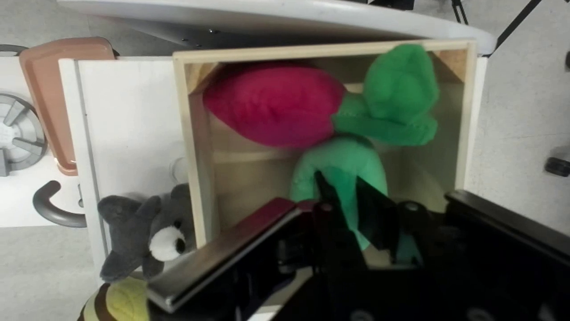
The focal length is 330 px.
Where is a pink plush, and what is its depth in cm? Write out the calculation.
Pixel: (272, 98)
Opposite edges: (212, 84), (330, 118)
Size in pixels = sqrt((330 - 212)^2 + (118 - 84)^2) = 123 px
Real size ≈ 6.3 cm
Distance = focal length * real size / size in pixels = 330 * 6.3 / 123 = 16.9 cm
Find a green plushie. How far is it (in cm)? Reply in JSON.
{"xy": [345, 157], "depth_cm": 16.2}
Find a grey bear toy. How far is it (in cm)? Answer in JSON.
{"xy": [151, 225], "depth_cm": 19.2}
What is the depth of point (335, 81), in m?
0.161
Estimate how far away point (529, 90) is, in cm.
107.8
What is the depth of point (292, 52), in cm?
14.6
